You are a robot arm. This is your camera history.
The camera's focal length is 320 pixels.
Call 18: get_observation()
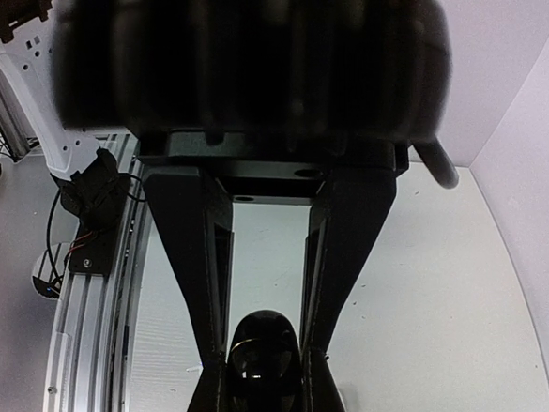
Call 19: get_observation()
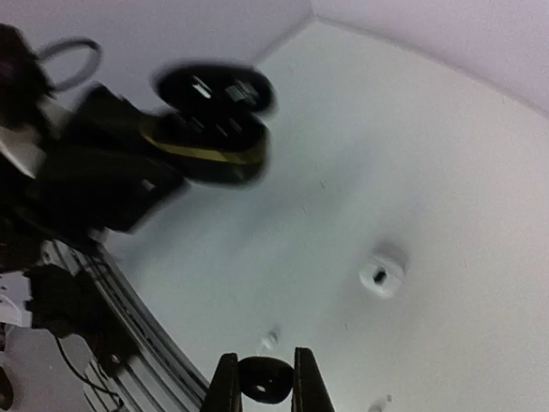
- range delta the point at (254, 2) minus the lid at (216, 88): 0.45 meters
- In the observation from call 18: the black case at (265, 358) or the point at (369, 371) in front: the black case at (265, 358)
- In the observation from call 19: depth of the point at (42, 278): 0.35 meters
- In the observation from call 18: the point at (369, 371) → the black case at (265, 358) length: 0.40 meters
